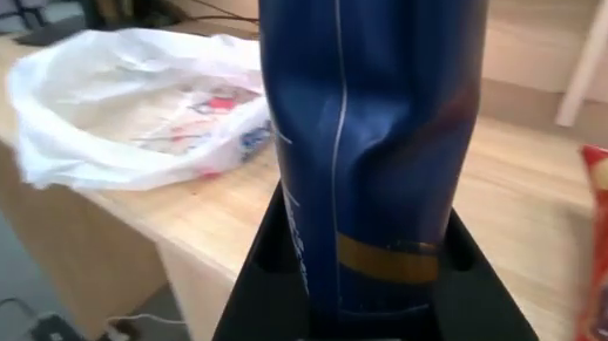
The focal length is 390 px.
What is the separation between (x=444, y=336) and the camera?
6.4cm

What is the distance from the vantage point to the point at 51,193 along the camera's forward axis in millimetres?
1047

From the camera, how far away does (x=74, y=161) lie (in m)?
0.380

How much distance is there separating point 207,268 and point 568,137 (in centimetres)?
43.4

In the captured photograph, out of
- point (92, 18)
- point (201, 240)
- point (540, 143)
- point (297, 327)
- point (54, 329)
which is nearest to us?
point (297, 327)

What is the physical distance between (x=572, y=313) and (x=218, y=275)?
0.271 meters

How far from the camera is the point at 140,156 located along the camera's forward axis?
39.3 cm

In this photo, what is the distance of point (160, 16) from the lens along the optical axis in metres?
0.966

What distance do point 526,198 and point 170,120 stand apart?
0.447 meters

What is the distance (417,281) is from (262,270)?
33 millimetres

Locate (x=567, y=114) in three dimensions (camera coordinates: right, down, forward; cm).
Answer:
(32.9, -7.0, 46.1)

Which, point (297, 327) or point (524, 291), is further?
point (524, 291)

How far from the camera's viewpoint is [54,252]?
112.5 centimetres

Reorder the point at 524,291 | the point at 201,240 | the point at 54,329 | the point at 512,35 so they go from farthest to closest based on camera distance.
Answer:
the point at 54,329 > the point at 512,35 > the point at 201,240 > the point at 524,291

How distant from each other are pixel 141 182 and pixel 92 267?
1029mm

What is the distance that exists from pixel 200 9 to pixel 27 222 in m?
0.716

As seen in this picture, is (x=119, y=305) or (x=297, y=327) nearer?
(x=297, y=327)

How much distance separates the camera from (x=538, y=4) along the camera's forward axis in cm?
51.4

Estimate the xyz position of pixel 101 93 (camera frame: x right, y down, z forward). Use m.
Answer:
(-0.271, -0.104, 0.532)

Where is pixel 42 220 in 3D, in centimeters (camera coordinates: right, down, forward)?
(-70.2, 13.7, 107.3)

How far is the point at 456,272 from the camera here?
78 mm

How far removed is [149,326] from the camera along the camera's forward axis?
138.2 cm

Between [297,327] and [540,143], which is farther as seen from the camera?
[540,143]
